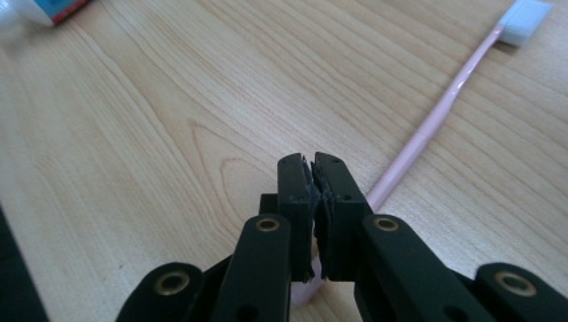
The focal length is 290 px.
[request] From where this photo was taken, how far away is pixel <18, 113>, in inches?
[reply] 6.8 inches
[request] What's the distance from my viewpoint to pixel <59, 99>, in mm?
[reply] 172 millimetres
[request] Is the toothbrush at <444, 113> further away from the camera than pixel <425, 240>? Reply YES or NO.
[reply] YES
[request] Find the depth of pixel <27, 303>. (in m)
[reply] 0.126 metres
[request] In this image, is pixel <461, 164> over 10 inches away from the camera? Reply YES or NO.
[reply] NO
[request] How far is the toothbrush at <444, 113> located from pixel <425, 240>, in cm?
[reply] 6.2 centimetres
